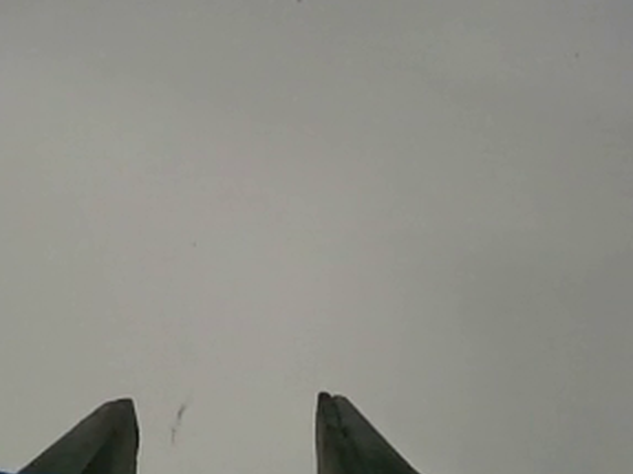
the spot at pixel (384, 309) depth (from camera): 27.3cm.
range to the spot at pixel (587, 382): 23.5cm.
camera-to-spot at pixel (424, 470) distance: 24.9cm.
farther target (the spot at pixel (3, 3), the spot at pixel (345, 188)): The spot at pixel (3, 3).
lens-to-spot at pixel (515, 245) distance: 25.8cm.
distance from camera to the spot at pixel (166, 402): 30.5cm.
